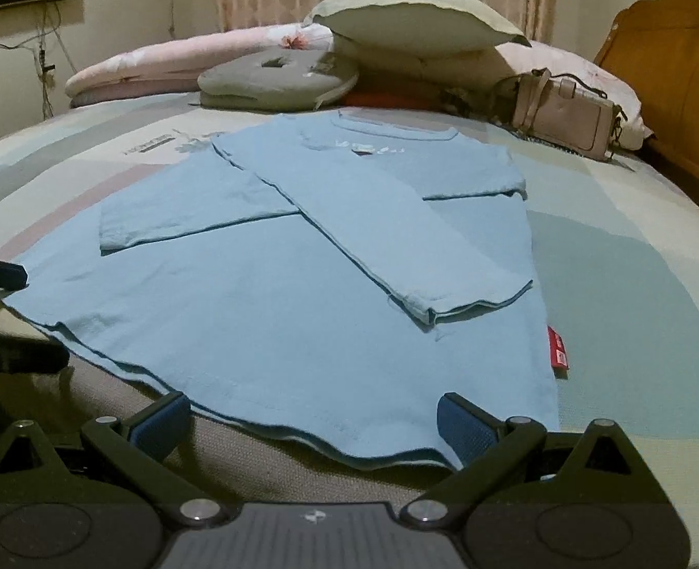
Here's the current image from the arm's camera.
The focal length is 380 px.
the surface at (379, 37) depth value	27.3in.
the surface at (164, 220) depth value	10.6in.
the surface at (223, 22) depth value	89.7in.
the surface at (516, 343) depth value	7.0in.
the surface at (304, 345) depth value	6.7in.
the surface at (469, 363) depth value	6.6in.
